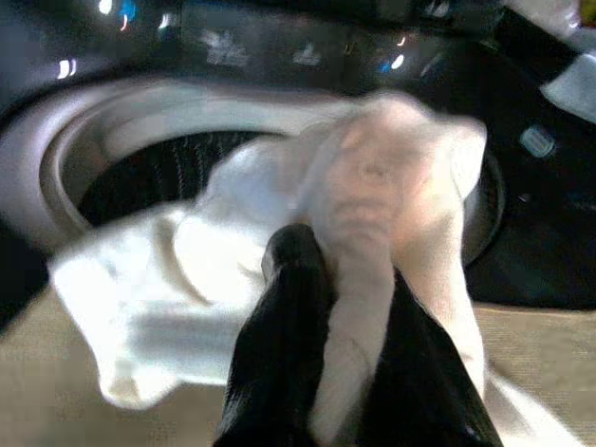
Can you tell me whether the spot at pixel (291, 183) or the spot at pixel (364, 291) is closer to the camera?
Answer: spot at pixel (364, 291)
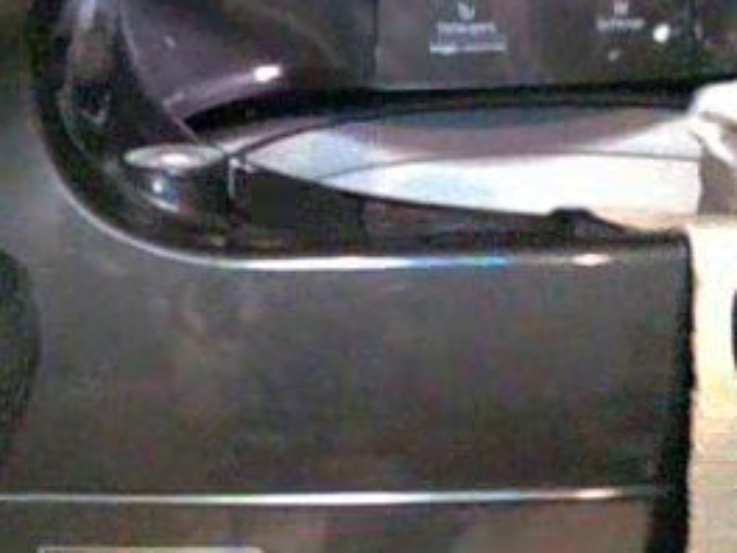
Can you tell me whether the spot at pixel (269, 400) or the spot at pixel (601, 104) is closer to the camera?
Answer: spot at pixel (269, 400)
